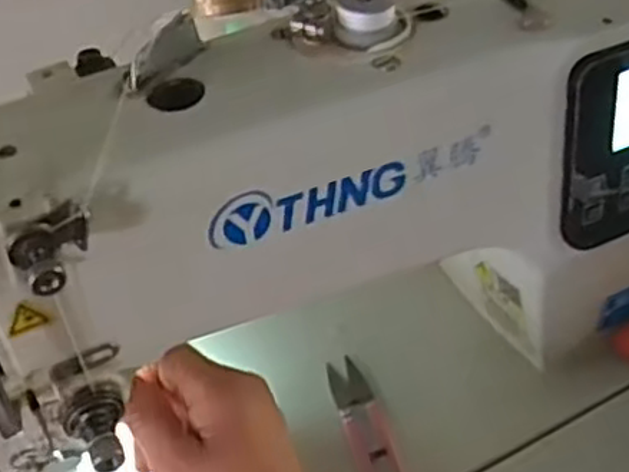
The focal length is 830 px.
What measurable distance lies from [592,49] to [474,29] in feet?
0.159

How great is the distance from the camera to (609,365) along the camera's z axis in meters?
0.477

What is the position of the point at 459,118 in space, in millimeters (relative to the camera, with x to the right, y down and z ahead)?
(59, -48, 334)

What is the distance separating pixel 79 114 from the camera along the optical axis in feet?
1.030

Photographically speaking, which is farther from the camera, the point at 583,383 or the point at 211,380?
the point at 583,383

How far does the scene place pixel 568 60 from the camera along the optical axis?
1.088ft

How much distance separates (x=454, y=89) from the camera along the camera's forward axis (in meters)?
0.328

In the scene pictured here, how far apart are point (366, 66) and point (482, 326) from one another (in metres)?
0.229

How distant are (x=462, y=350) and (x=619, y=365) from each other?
0.090 metres

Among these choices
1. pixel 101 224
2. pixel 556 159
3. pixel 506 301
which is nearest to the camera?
pixel 101 224

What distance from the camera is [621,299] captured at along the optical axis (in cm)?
47.2

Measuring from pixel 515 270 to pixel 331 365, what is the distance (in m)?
0.128

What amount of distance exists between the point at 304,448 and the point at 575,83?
9.90 inches

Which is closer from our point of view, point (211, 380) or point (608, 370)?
point (211, 380)

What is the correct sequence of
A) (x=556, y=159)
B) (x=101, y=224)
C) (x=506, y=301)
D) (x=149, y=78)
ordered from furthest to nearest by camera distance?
(x=506, y=301) → (x=556, y=159) → (x=149, y=78) → (x=101, y=224)

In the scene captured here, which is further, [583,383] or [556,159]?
[583,383]

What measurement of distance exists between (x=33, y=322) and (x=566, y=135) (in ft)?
0.749

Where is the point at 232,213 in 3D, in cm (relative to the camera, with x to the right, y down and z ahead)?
(-3.1, -0.9, 31.4)

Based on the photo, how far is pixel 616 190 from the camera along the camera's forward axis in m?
0.380

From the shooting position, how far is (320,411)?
47.9 cm

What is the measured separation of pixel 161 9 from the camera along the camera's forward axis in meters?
1.945

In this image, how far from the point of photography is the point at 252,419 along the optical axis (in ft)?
1.275

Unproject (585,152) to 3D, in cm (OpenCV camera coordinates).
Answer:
(12.0, -3.7, 36.1)
